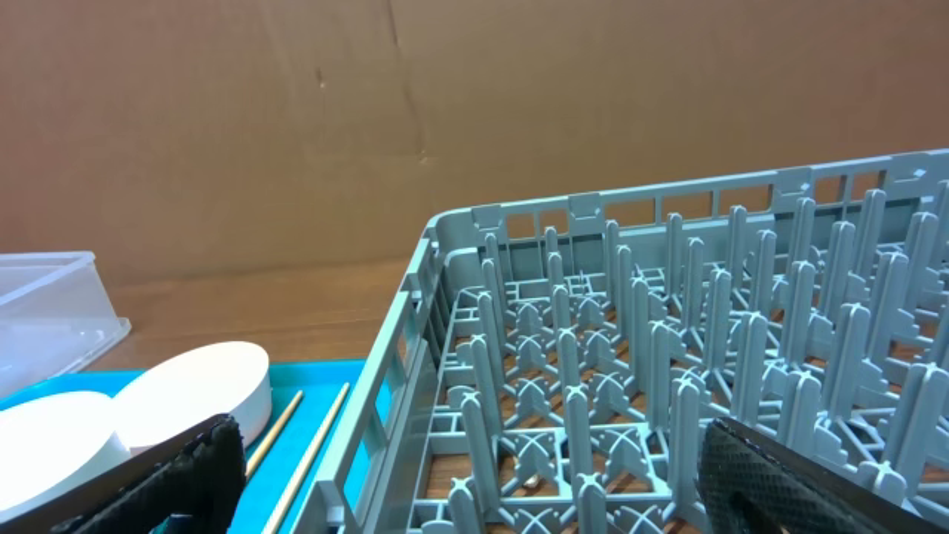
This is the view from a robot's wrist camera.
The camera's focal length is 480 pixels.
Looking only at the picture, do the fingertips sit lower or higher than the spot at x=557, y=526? The fingertips are higher in the picture.
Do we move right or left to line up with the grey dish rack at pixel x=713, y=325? Right!
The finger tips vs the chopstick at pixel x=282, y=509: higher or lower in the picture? The finger tips are higher in the picture.
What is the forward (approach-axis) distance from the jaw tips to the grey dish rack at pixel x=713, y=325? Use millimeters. 211 mm more.
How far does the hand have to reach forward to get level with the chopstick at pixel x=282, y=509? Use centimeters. Approx. 14 cm.
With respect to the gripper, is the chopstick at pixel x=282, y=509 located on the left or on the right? Left.
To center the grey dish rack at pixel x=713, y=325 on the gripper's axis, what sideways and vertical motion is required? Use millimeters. Move 166 mm right and 103 mm down.
